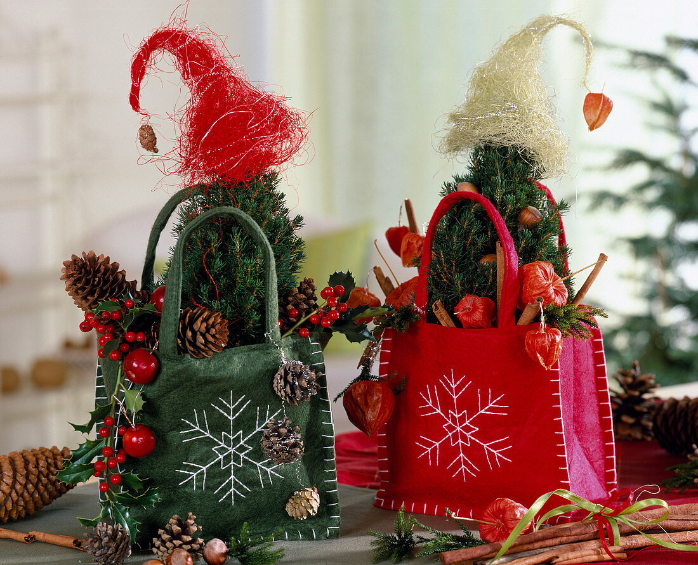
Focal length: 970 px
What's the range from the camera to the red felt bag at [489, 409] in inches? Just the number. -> 33.8
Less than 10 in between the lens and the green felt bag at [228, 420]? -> no
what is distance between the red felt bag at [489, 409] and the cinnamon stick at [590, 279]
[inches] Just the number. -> 5.9
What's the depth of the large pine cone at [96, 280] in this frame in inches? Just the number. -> 31.5
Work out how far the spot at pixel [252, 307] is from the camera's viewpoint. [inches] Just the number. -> 32.4
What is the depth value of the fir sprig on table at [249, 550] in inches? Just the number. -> 30.9
